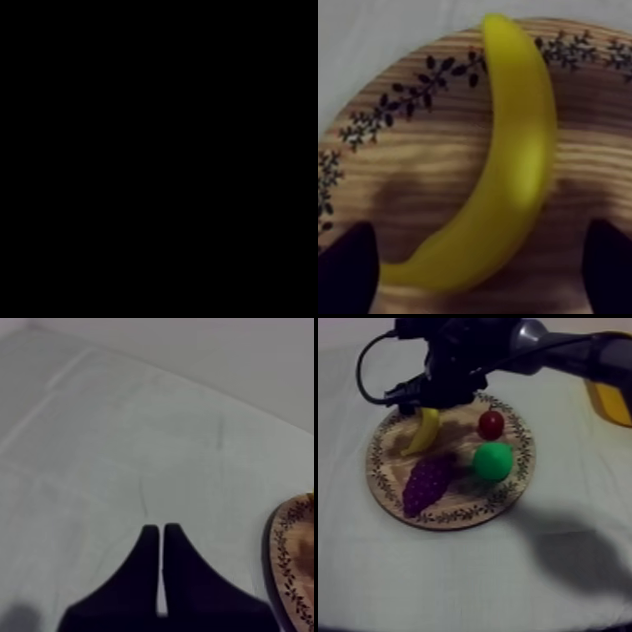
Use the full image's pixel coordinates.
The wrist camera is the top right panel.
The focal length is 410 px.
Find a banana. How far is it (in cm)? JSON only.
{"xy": [517, 141], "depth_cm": 18.4}
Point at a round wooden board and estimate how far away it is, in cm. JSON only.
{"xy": [625, 141], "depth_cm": 20.2}
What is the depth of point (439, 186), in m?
0.22
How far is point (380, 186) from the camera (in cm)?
22.0
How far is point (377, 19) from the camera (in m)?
0.24
